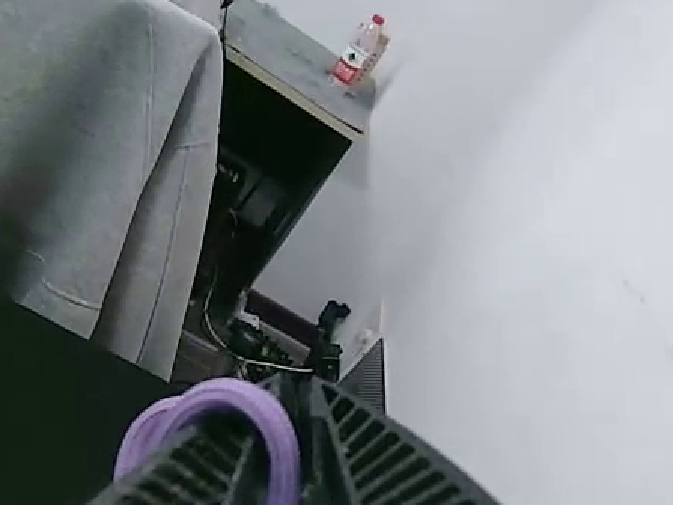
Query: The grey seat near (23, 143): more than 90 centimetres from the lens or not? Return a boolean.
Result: False
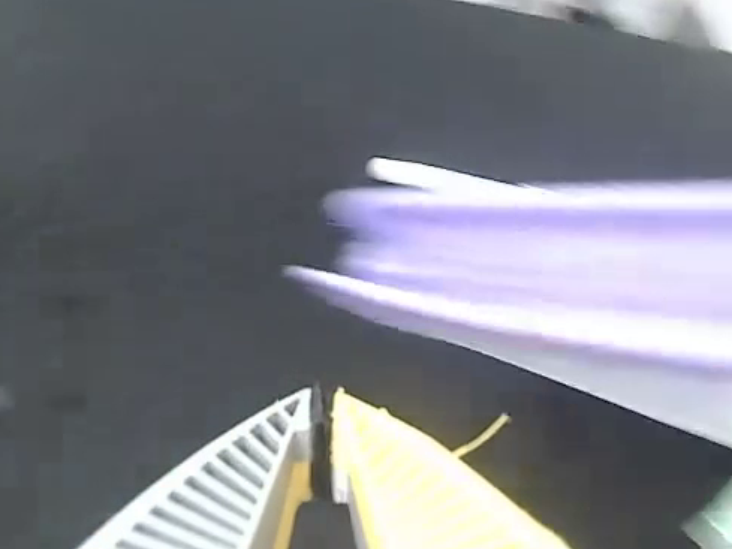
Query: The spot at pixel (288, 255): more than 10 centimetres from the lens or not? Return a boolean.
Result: True
